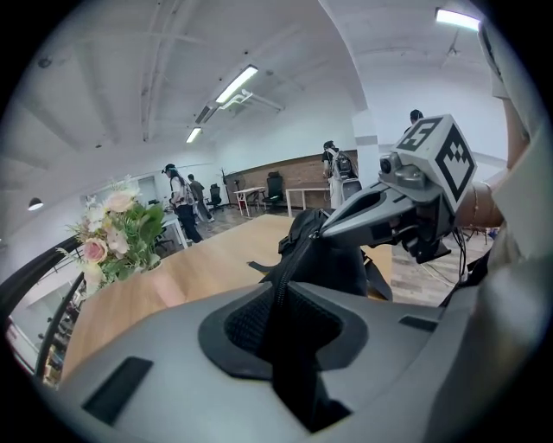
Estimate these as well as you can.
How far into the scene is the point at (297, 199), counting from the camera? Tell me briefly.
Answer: Estimated at 3.5 m.
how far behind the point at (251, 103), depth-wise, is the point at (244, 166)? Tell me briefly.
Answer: Around 1.7 m deeper.
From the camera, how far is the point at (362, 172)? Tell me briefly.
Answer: Approximately 2.2 m.
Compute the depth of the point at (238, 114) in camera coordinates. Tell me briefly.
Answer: It's roughly 3.3 m from the lens.
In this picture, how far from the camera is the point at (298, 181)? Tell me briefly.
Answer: 3.3 m, roughly.
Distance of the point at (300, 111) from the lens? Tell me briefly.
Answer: Maybe 2.6 m.
